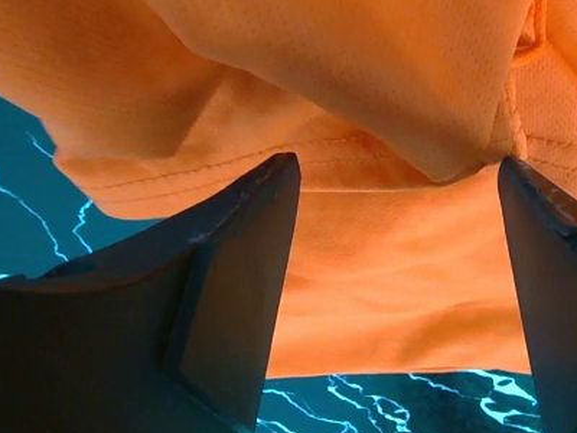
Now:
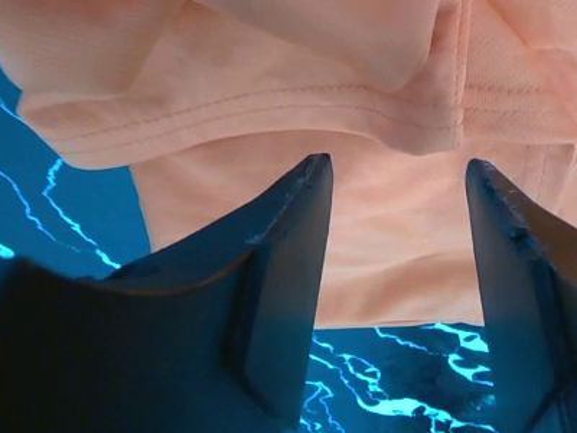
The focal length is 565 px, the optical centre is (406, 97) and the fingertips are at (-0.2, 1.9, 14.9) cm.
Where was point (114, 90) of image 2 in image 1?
[155, 145]
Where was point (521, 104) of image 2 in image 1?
out of view
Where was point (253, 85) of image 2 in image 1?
[298, 137]
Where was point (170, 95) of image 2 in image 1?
[212, 146]
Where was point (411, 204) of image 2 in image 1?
[456, 252]
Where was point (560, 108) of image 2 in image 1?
out of view
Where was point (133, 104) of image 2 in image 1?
[173, 156]
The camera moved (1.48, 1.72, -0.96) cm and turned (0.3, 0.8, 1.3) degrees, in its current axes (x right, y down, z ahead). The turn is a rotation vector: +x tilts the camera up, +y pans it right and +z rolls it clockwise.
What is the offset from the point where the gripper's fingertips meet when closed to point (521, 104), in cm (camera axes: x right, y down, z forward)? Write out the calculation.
Same point in image 1: out of view, so can't triangulate
Estimated depth ≈ 17.7 cm
Right of the camera = (x − centre x) × depth / focal length = (521 − 406) × 17.7 / 565 = 3.6 cm
Down from the camera = (y − centre y) × depth / focal length = (104 − 97) × 17.7 / 565 = 0.2 cm
From the fingertips = (right, down, depth) − fingertips = (3.6, 0.2, 17.7) − (-0.2, 1.9, 14.9) = (3.8, -1.7, 2.8) cm
Between the fingers? no
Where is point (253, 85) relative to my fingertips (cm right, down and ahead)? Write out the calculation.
Same point in image 1: (298, 137)
Lens distortion: small
Corrected for the turn = (298, 137) rotated by (-0.3, -0.8, -1.3) degrees = (291, 143)
Disparity in y = 143 − 85 = 58 px
Pixels from centre = 143 − 97 = 46 px
Depth = (focal length × move down − pixels from centre × move ahead) / disparity = (565 × 1.72 − 46 × (-0.96)) / 58 = (971.8 − (-44.16)) / 58 = 1015.96 / 58 = 17.5 cm
Right of the camera = (x − centre x) × depth / focal length = (253 − 406) × 17.5 / 565 = -4.7 cm
Down from the camera = (y − centre y) × depth / focal length = (85 − 97) × 17.5 / 565 = -0.4 cm
From the fingertips = (right, down, depth) − fingertips = (-4.7, -0.4, 17.5) − (-0.2, 1.9, 14.9) = (-4.5, -2.3, 2.6) cm
Between the fingers? no
